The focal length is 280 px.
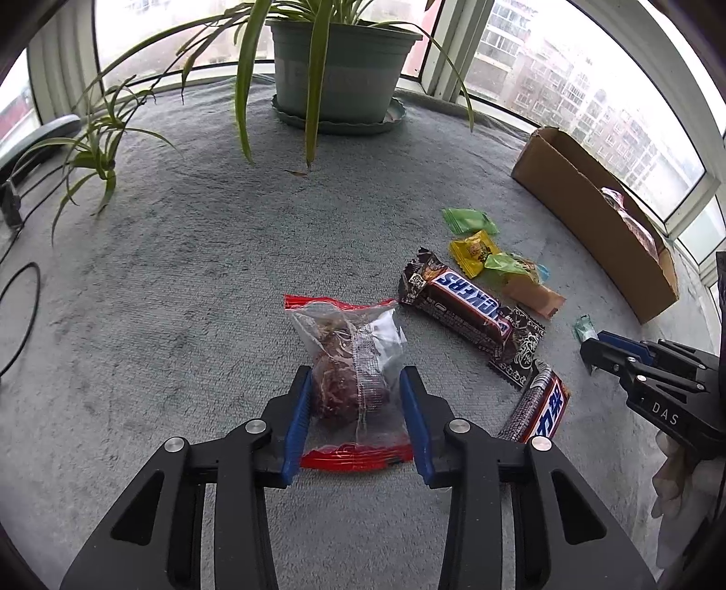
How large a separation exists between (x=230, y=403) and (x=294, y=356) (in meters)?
0.039

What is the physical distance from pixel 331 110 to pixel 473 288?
0.667 ft

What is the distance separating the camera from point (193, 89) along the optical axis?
0.286 m

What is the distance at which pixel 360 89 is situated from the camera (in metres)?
0.197

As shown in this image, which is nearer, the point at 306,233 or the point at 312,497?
the point at 312,497

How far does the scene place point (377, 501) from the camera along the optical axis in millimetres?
104

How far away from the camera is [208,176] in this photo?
18.5 cm

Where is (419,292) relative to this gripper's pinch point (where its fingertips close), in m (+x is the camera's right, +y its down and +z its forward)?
(0.033, -0.040, 0.017)

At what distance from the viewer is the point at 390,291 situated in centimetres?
16.0

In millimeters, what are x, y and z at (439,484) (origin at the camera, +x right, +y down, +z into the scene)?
(23, 50, 63)

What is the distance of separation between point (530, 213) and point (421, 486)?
0.261 metres

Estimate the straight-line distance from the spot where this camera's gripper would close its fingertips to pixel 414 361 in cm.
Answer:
3.2

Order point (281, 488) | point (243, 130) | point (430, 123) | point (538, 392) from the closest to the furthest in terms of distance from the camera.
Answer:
point (281, 488) → point (538, 392) → point (243, 130) → point (430, 123)

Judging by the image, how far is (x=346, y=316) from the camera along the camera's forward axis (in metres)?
0.118

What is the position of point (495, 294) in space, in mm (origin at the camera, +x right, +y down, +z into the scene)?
(93, -5, 172)

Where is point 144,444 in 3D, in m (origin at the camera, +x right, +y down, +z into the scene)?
(-0.106, 0.071, 0.094)

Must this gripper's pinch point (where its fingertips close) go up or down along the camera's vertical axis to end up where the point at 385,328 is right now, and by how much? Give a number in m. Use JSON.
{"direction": "up", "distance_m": 0.023}

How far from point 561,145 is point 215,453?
50.5cm

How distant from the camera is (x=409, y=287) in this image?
0.501 ft

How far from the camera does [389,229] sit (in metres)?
0.183

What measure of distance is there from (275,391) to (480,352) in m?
0.114

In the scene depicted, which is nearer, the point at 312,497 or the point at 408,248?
the point at 312,497

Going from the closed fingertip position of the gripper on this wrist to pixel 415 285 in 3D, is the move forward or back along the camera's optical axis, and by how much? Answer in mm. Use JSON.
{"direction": "forward", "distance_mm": 20}

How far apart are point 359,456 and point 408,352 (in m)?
0.061

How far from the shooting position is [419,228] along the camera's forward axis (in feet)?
0.620

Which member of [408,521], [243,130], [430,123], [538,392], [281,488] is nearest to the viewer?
[281,488]
